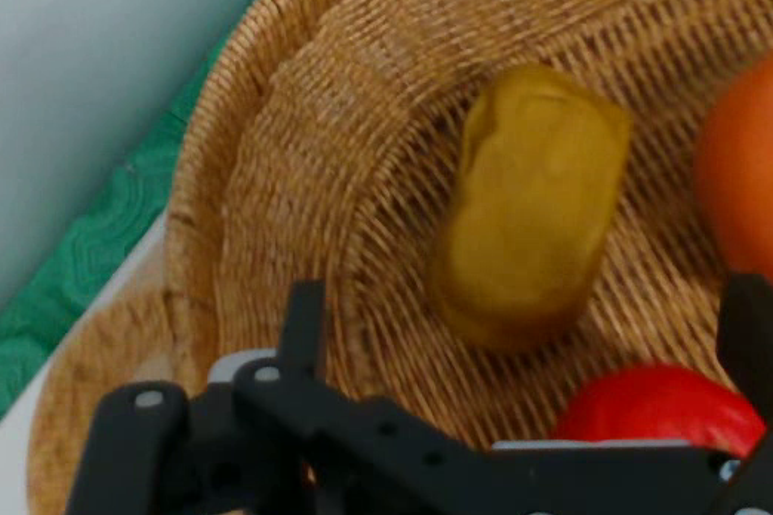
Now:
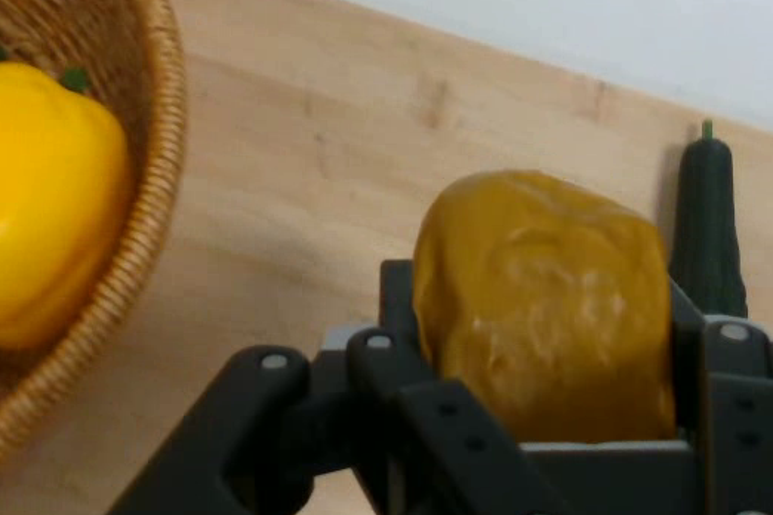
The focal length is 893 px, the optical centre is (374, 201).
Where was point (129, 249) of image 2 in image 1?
out of view
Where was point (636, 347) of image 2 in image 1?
out of view
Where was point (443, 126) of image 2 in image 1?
out of view
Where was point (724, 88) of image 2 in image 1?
out of view
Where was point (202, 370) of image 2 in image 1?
out of view
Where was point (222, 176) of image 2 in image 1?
out of view
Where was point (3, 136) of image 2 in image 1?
out of view
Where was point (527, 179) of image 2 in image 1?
out of view
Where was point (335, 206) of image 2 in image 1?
out of view
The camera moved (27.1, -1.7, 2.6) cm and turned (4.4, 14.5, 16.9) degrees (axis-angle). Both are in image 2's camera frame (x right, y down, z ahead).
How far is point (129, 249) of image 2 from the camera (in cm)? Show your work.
Match in image 1: out of view, so can't triangulate
Estimated depth ~ 25.1 cm
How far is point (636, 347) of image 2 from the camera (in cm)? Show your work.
Match in image 1: out of view, so can't triangulate
Estimated depth ~ 15.2 cm
